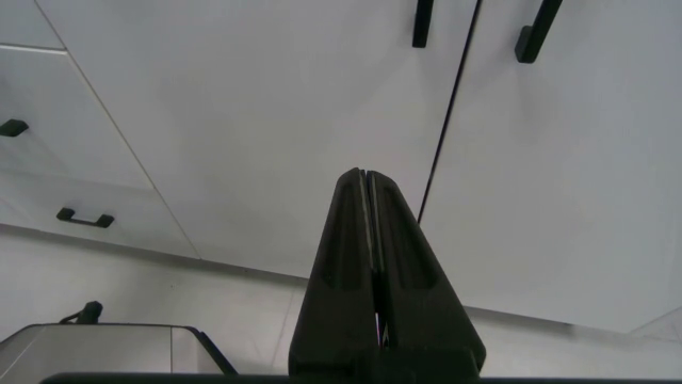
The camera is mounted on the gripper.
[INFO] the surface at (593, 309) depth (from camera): 62.0 cm
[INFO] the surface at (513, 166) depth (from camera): 41.1 cm
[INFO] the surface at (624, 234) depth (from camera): 46.9 cm
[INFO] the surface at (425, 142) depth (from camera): 39.9 cm
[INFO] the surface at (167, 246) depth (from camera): 70.0 cm
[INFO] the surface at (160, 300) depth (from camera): 75.1 cm
